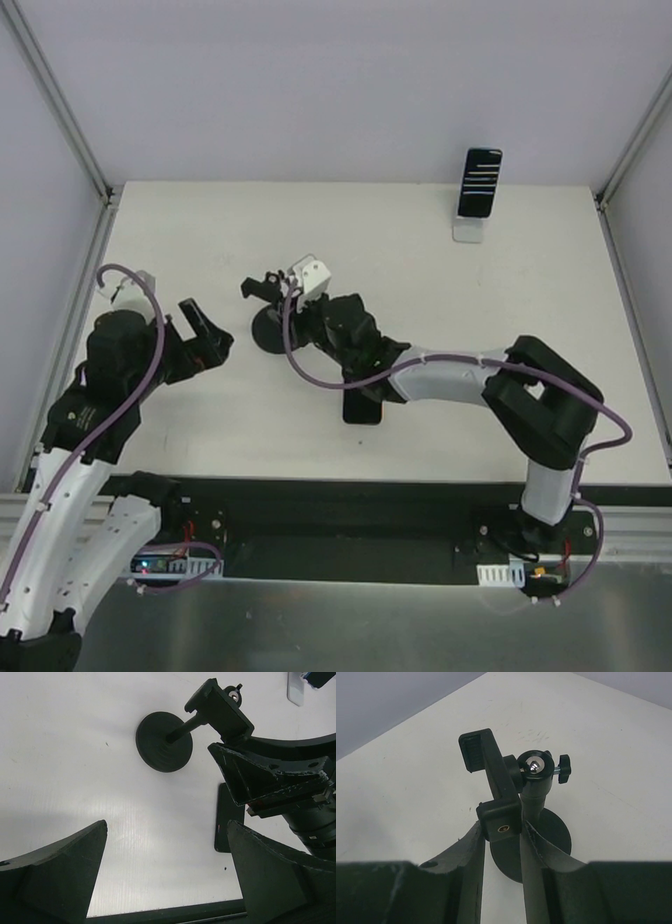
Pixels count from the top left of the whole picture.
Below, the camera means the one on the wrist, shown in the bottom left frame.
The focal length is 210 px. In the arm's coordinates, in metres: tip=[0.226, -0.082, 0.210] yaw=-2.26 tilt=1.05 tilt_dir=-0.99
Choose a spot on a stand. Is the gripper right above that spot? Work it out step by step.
Stand: at (164, 740)
Spot straight below the gripper: (109, 822)
Error right in the image ≈ 0.086 m
Error up in the image ≈ 0.145 m
Image right, in the arm's axes = (cos(yaw), sin(yaw)) = (cos(-2.26), sin(-2.26)) = (-0.636, -0.772)
Image up, in the arm's axes = (-sin(yaw), cos(yaw)) = (0.772, -0.636)
Move = error right * image right + error up * image up = 0.086 * (-0.636, -0.772) + 0.145 * (0.772, -0.636) = (0.057, -0.159) m
New position = tip + move = (0.226, -0.082) + (0.057, -0.159) = (0.283, -0.241) m
Length of the move = sqrt(0.057^2 + (-0.159)^2) = 0.169 m
Lined up (within 0.02 m)? 0.169 >= 0.02, so no
